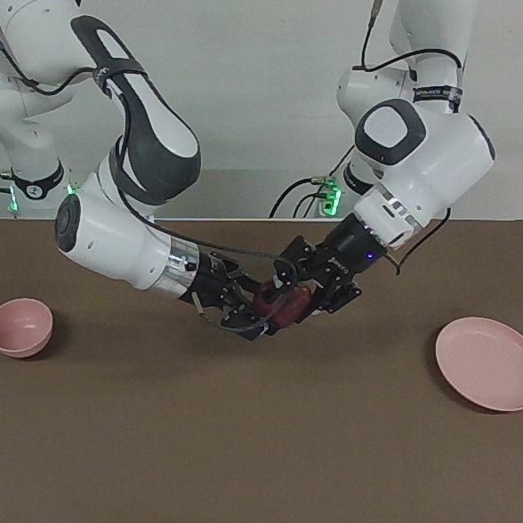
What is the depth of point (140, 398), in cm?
97.3
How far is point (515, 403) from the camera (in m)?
0.966
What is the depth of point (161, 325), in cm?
107.0
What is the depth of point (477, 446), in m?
0.926
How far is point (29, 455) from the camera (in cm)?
90.7
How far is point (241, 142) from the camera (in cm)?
184.3
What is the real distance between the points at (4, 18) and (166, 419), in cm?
64.8
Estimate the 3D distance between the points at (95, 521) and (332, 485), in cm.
38.1
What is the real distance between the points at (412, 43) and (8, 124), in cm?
78.4
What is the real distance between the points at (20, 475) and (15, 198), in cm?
74.9
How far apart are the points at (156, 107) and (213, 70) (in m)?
1.096
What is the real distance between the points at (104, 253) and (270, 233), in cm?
64.5
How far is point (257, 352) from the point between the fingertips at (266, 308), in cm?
20.2
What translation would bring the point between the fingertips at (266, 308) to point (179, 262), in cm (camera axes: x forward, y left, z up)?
-15.1, 13.2, 5.5
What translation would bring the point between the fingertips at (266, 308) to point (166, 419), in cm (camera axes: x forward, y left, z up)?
10.3, 16.0, -19.1
